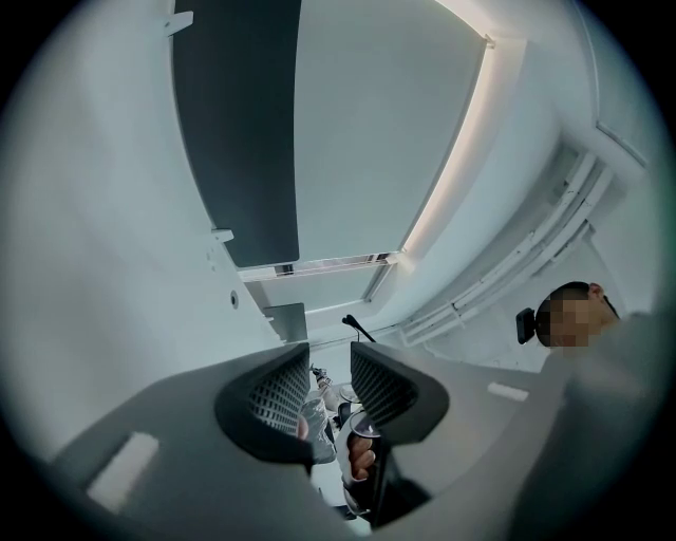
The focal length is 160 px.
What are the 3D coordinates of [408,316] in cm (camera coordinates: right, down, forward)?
(103.8, 69.8, 218.0)

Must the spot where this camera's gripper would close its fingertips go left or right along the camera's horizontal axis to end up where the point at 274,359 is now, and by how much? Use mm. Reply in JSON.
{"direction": "left", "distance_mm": 44}

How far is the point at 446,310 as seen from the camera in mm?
1603

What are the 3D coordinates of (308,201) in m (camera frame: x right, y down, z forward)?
(-0.110, -0.262, 0.583)

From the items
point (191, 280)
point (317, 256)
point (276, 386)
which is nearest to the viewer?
point (276, 386)

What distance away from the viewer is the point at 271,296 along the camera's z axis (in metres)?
1.091

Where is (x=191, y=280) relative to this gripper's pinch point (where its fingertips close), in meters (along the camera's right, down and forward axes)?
(-0.309, -0.030, 0.151)

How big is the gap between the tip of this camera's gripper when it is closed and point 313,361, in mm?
2361

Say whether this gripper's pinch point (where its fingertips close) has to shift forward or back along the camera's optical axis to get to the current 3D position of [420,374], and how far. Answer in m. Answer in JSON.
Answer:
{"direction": "back", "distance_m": 0.047}

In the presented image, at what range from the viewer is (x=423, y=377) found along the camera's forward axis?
0.060 metres

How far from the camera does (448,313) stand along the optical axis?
157.6 cm

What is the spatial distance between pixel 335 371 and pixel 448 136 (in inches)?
101.97

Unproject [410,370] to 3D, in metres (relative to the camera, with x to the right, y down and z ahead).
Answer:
(0.036, 0.051, 0.068)

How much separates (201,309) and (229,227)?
22.7cm

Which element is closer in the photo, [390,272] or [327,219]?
[327,219]

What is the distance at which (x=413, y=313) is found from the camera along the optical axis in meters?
2.112

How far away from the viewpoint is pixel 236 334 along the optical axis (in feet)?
1.440

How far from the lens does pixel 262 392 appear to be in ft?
0.202

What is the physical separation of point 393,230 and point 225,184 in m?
0.800

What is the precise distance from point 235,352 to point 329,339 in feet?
5.918

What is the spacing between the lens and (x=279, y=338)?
116.5 cm

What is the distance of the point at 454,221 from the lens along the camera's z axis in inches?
27.57

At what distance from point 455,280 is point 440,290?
0.201 metres

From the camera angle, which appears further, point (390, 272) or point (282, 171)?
point (390, 272)

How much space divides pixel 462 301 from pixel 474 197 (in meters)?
1.255

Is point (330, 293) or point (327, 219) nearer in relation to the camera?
point (327, 219)

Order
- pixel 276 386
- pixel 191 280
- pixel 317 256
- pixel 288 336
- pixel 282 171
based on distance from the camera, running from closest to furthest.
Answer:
pixel 276 386, pixel 191 280, pixel 282 171, pixel 317 256, pixel 288 336
